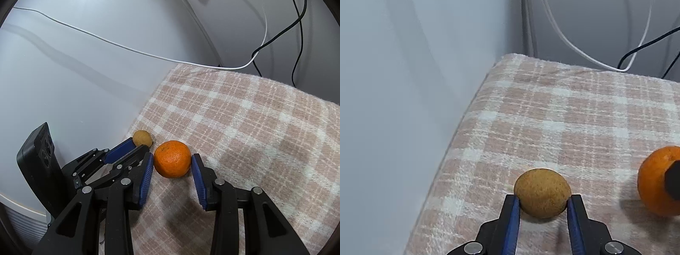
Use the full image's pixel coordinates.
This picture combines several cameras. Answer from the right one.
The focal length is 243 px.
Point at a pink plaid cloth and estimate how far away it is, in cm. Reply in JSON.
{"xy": [587, 113], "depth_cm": 18.6}
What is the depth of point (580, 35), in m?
0.35
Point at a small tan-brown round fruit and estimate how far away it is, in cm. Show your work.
Pixel: (541, 193)
Endpoints: (531, 169), (555, 217)
Apparent span = √((555 - 531)² + (217 - 169)²) = 54 px
Actual span ≈ 2.7 cm
Distance = focal length · actual span / apparent span = 243 · 2.7 / 54 = 12.2 cm
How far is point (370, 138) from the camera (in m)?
0.09
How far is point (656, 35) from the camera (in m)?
0.32
